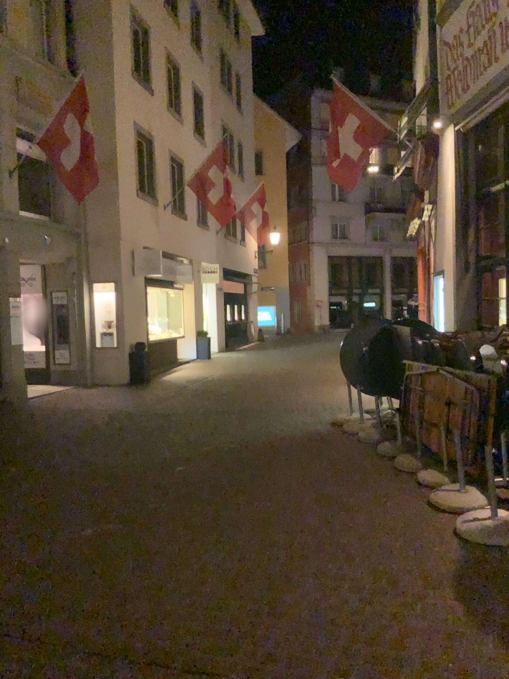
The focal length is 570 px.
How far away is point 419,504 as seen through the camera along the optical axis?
409cm

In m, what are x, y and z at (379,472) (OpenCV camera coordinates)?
(1.09, 1.21, 4.89)

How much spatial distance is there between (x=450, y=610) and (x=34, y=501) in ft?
11.9

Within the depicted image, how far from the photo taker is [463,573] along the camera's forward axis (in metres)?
3.04

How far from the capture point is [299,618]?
277 cm

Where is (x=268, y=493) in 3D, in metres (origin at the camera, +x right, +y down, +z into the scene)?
(0.12, 1.32, 4.64)

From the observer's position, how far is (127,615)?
296cm

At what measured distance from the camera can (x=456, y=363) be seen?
473 centimetres

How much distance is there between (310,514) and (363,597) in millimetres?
1200

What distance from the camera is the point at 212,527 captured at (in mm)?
4012

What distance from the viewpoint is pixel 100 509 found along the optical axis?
15.0 feet

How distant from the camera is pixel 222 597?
3041mm

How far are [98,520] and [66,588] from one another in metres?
1.05

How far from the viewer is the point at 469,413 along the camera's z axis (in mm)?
4414

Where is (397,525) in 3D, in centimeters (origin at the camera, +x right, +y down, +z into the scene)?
(96, 128, 375)
